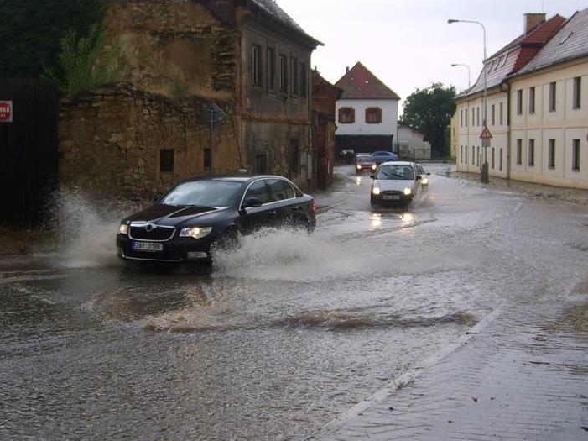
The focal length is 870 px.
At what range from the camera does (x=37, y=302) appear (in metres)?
10.7

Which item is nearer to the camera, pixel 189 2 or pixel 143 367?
pixel 143 367

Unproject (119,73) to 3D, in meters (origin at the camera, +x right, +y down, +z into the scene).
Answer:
(-4.81, -4.04, 24.15)

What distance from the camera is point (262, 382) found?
7.00m

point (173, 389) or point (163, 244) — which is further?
point (163, 244)

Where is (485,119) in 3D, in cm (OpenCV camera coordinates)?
(1182, -622, 5415)

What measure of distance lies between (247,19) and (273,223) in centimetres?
1637

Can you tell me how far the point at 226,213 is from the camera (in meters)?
13.8

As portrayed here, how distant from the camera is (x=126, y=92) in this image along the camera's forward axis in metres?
18.5

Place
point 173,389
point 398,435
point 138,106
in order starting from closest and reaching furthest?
point 398,435, point 173,389, point 138,106

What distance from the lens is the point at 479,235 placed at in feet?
66.7

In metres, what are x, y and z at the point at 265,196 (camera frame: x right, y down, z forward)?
(-0.49, -0.41, 15.14)

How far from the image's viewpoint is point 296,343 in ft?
28.1

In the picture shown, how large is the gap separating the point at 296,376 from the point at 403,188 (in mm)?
23817

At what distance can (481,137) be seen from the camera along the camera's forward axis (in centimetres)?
5232

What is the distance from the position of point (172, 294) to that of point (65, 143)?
811 centimetres

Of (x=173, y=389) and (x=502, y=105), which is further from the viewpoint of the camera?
(x=502, y=105)

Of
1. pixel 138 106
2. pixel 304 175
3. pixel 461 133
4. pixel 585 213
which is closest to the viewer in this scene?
pixel 138 106

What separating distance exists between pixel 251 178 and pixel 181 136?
22.5 ft

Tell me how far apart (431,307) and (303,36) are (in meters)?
27.8

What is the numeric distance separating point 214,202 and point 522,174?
42335 mm

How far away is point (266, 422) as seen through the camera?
19.4ft

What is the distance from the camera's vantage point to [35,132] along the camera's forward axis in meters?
18.1
